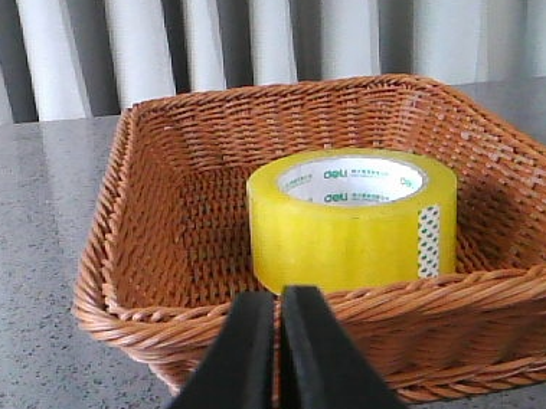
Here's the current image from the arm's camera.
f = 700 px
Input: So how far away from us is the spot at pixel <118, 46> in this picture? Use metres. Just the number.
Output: 0.754
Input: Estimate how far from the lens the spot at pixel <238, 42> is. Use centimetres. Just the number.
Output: 78.4
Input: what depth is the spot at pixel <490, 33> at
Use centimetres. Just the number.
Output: 76.2
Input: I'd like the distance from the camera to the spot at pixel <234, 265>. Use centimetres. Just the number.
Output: 40.1
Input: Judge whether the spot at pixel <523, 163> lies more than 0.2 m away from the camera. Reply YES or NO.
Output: YES
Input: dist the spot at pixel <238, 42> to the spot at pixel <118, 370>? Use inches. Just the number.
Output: 20.4
